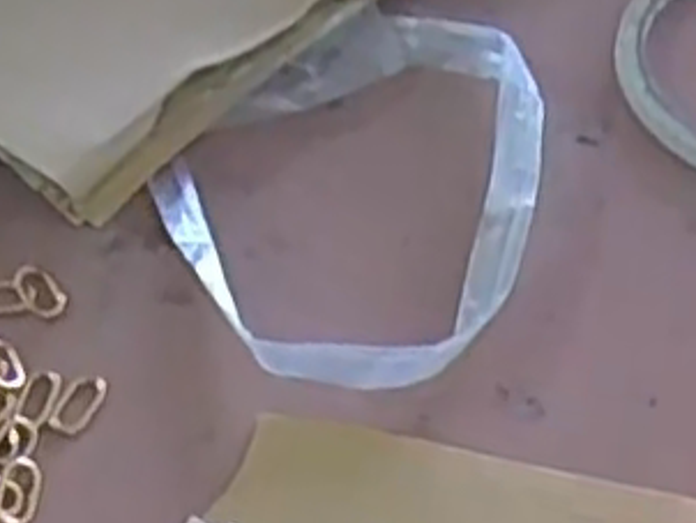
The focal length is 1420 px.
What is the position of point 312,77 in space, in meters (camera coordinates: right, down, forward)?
(-0.010, -0.052, 0.411)

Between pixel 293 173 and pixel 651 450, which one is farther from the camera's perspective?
pixel 293 173

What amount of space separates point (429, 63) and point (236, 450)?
135mm

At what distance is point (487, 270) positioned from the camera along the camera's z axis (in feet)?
1.219

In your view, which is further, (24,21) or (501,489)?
(24,21)

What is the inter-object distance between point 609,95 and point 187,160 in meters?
0.121

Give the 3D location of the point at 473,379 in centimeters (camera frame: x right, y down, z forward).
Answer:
(3.2, 3.0, 36.1)

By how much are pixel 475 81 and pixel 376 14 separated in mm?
39

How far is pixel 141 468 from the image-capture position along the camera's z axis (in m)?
0.354

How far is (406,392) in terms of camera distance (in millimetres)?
358

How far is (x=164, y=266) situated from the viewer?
0.384m

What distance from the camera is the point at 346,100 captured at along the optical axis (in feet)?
1.352

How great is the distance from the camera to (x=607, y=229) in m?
0.382

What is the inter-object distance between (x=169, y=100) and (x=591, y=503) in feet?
0.535

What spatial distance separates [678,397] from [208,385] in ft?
0.393

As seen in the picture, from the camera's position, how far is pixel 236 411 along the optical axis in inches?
14.14

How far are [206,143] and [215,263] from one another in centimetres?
3.9

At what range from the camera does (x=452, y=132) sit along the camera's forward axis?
0.406 meters

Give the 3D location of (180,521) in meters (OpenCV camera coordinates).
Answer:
(-0.041, 0.063, 0.344)

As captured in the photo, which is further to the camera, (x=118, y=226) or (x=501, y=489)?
(x=118, y=226)

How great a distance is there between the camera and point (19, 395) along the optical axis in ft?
1.198
